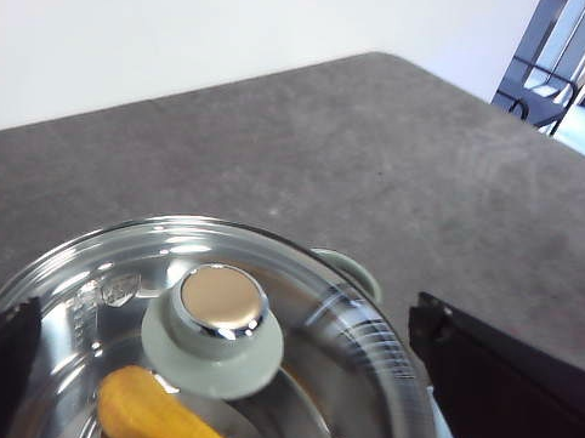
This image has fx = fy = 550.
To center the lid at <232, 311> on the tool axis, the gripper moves 2mm right and 68mm down.
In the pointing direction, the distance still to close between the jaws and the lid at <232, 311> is 112mm.
